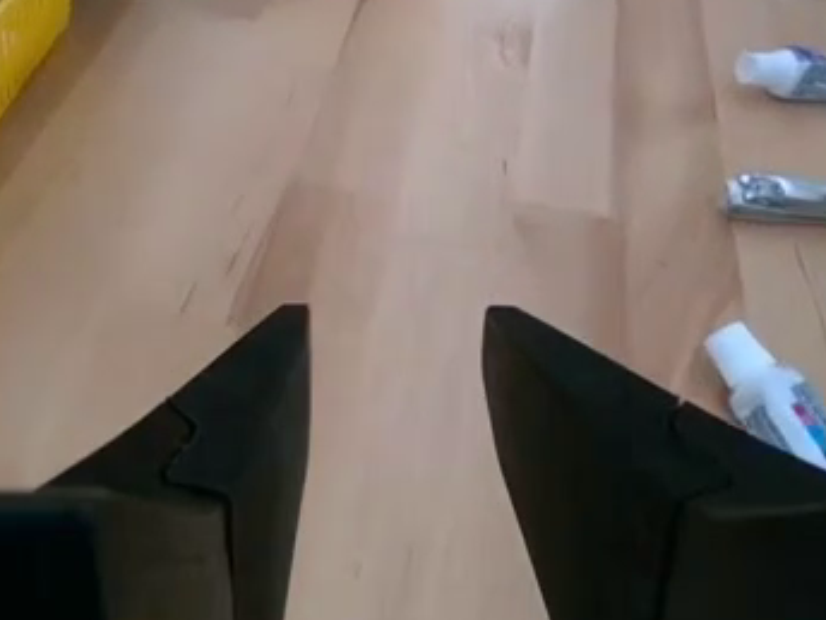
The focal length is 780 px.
If you stood where the camera is, facing the same way, which way, right or left, would you turn your head to look straight at the toiletry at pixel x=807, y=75?
=> Right.
After spinning the image half a turn, is the toiletry on the right-hand side?
=> No.
